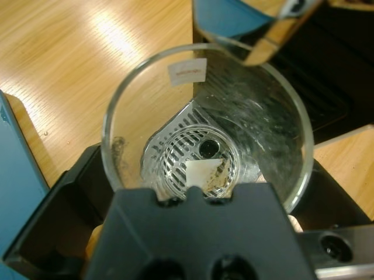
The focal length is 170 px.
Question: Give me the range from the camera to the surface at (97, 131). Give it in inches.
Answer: 6.8 inches.

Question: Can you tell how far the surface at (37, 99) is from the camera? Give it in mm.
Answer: 179 millimetres.

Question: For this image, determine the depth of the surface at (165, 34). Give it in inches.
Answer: 7.9 inches.

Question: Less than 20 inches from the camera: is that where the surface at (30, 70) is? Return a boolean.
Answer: True

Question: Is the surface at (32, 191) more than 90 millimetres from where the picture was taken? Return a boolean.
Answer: True

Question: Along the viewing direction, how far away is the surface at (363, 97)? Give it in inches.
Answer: 2.0 inches.

